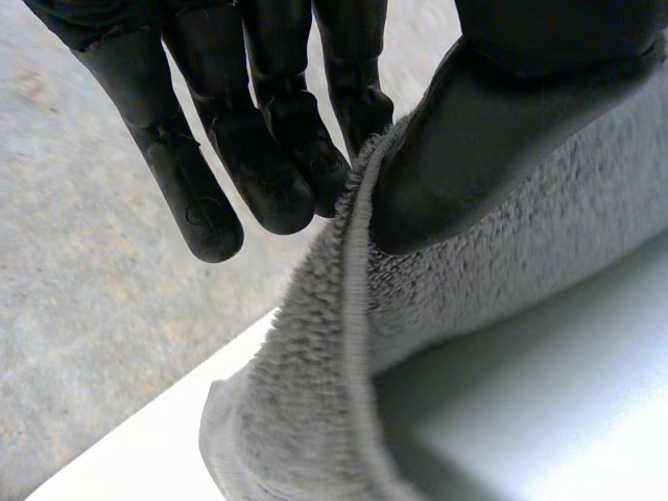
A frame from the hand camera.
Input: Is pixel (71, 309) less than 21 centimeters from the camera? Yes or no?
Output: no
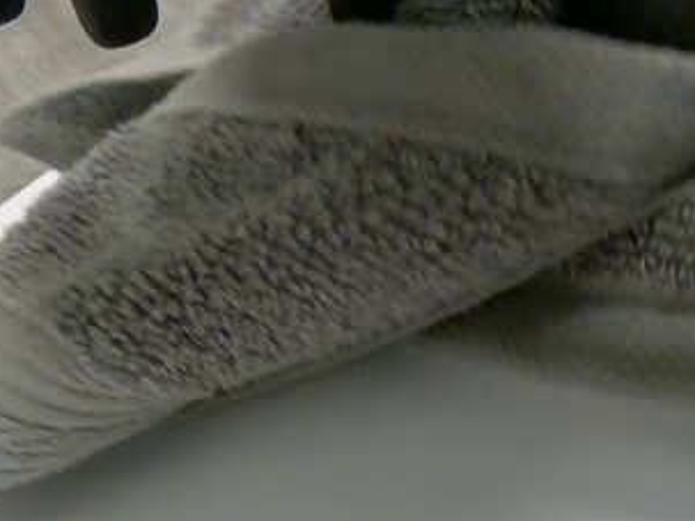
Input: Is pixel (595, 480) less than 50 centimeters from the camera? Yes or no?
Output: yes
